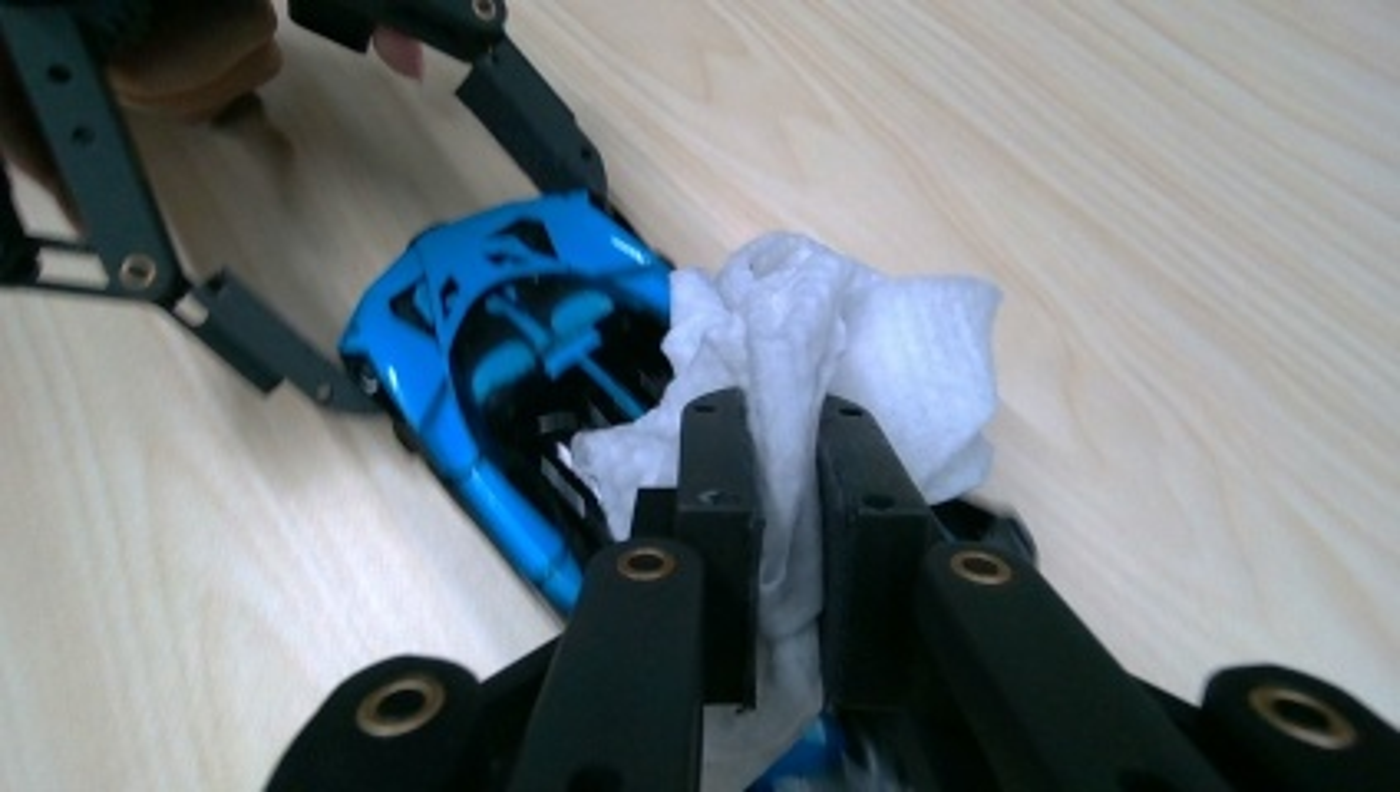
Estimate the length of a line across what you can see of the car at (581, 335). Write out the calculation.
Physical size ≈ 6.3 cm
Edges: (439, 478), (659, 258)
Apparent size = √((659 − 439)² + (478 − 258)²) = 311 px
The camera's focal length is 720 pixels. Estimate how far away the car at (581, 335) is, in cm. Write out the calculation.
Distance = focal length × physical size / apparent size = 720 × 6.3 / 311 = 14.6 cm
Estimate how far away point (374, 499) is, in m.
0.154
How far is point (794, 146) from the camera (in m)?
0.202
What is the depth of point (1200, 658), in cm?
13.8
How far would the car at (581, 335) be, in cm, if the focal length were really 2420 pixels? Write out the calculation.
Distance = focal length × physical size / apparent size = 2420 × 6.3 / 311 = 49.0 cm
